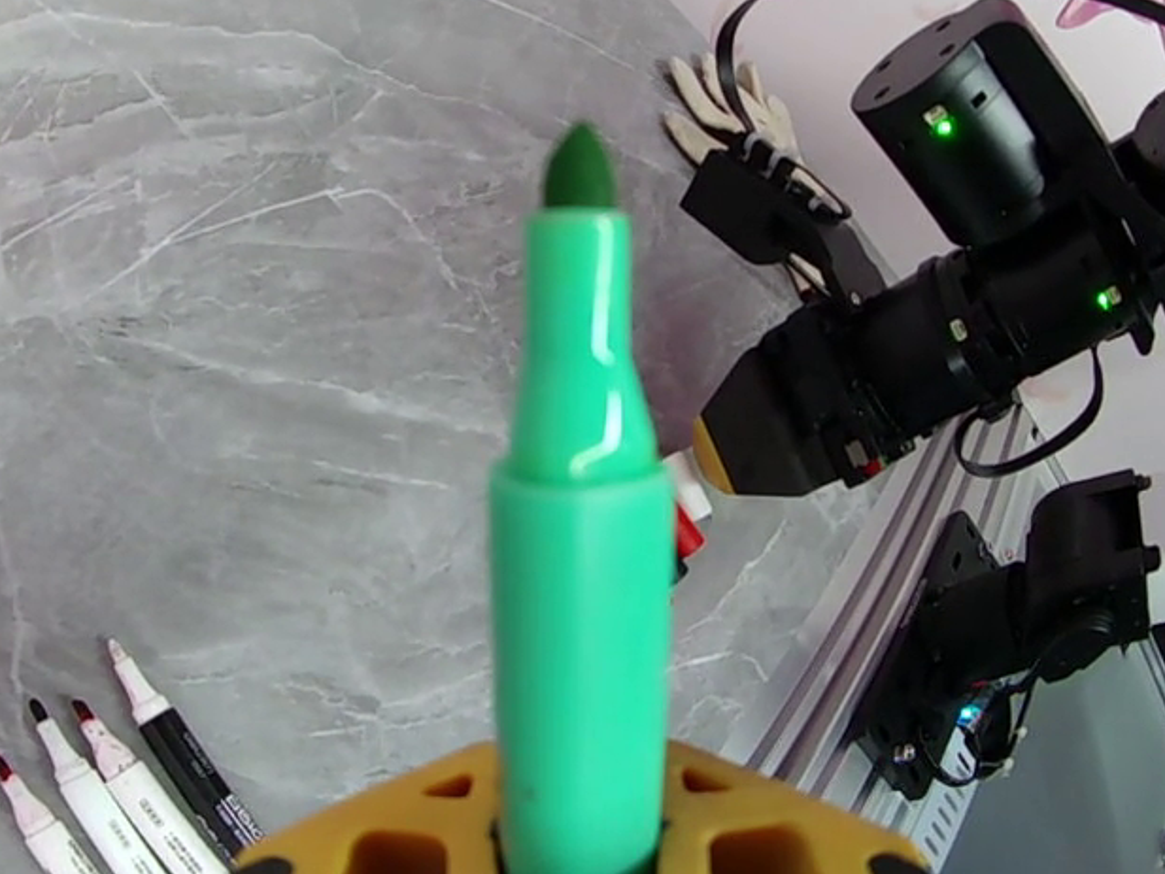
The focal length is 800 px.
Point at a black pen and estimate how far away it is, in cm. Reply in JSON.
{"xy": [174, 744], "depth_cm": 19.2}
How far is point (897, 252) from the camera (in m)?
0.631
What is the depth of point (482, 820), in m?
0.069
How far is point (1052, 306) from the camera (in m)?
0.232
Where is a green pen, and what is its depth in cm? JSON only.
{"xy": [584, 506], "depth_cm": 5.6}
